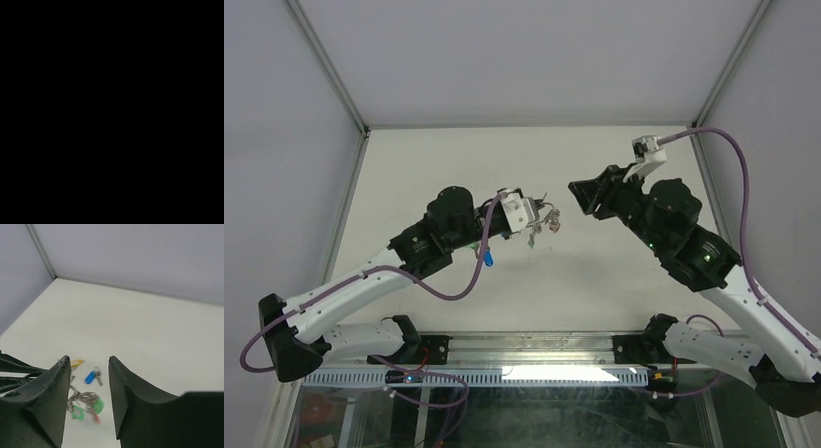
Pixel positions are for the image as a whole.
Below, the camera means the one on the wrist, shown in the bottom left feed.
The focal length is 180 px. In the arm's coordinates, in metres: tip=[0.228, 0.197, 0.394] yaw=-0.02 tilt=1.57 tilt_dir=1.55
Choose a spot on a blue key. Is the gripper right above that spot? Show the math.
Blue key: pixel (90, 376)
Going straight down, the gripper lands at: (127, 443)
Gap right in the picture ≈ -0.091 m
Gap up in the picture ≈ 0.185 m
Picture right, in the arm's axes = (cos(yaw), sin(yaw)) = (cos(-0.02), sin(-0.02)) = (1.000, -0.020)
Picture up, in the arm's axes = (-sin(yaw), cos(yaw)) = (0.020, 1.000)
Move = gap right × picture right + gap up × picture up = -0.091 × (1.000, -0.020) + 0.185 × (0.020, 1.000) = (-0.087, 0.187) m
Target = tip + move = (0.228, 0.197) + (-0.087, 0.187) = (0.141, 0.384) m
Distance to move = √((-0.087)² + 0.187²) = 0.206 m
Lined up (within 0.02 m)? 0.206 ≥ 0.02, so no
